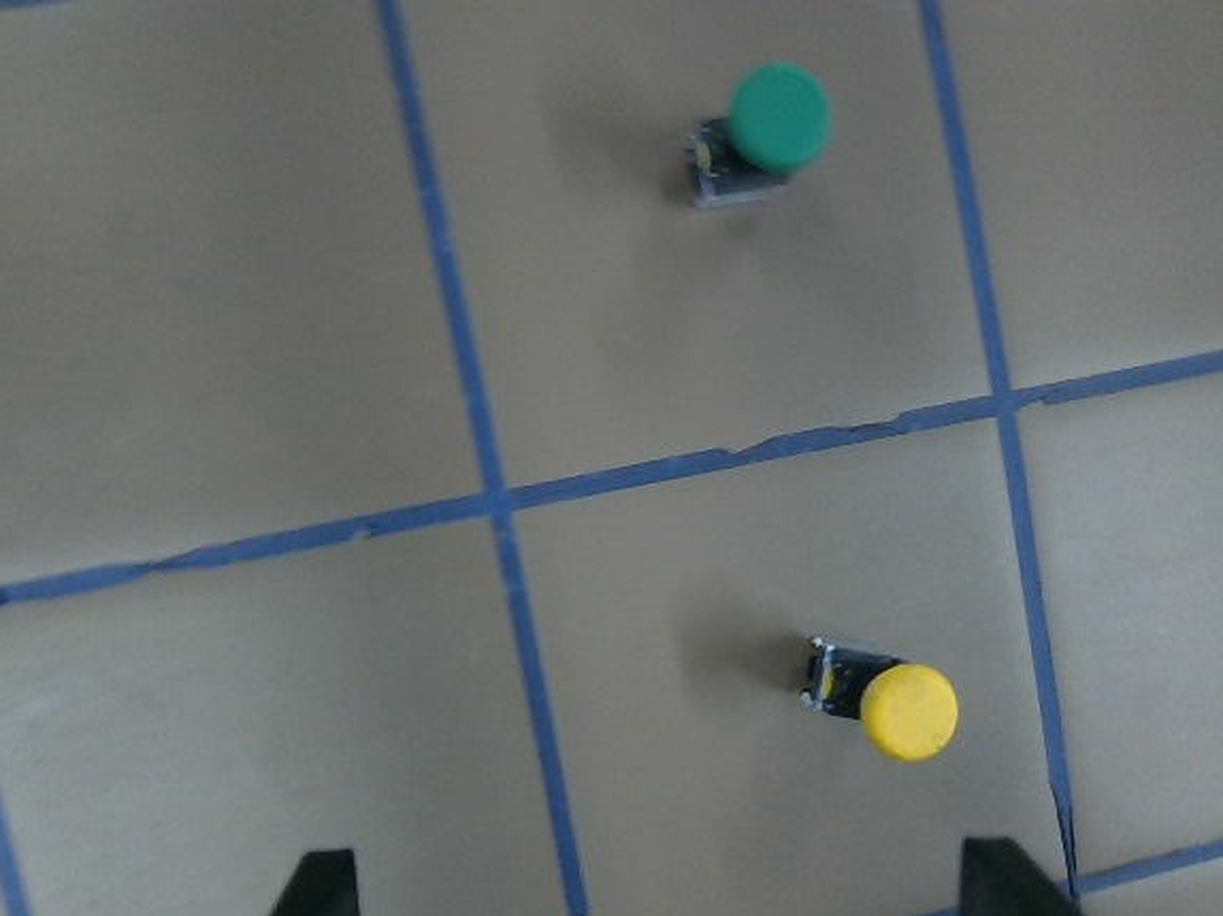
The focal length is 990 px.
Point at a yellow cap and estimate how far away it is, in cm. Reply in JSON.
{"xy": [908, 704], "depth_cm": 37.3}
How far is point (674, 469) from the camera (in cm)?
44.5
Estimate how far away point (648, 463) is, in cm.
44.3
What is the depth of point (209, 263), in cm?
41.6
